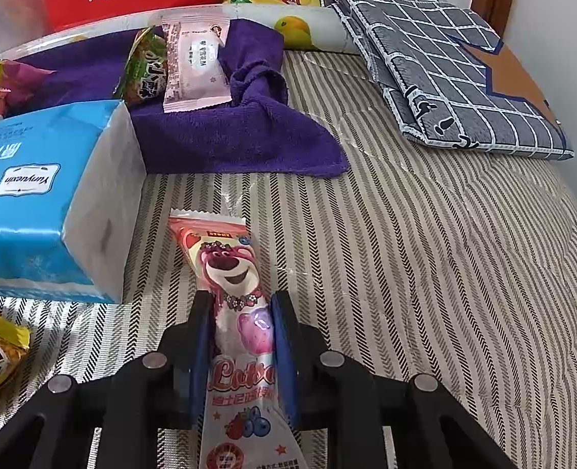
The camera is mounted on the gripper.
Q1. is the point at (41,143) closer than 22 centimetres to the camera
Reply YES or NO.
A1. YES.

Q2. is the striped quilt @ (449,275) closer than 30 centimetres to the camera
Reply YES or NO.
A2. YES.

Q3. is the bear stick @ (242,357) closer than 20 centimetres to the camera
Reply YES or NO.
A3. YES.

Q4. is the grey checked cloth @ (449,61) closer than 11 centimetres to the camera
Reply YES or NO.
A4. NO.

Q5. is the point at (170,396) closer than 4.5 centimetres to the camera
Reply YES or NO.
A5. NO.

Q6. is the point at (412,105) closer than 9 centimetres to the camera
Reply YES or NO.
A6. NO.

